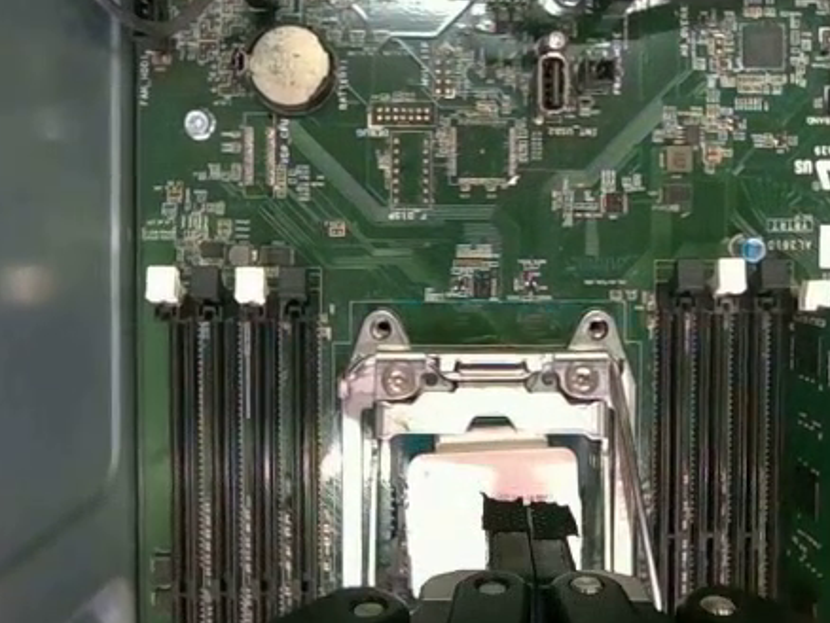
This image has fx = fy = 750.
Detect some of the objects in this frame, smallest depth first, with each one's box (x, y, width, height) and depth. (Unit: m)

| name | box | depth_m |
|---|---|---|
| black RAM slot | [280, 301, 40, 301] | 0.192 |
| black RAM slot | [658, 278, 132, 324] | 0.197 |

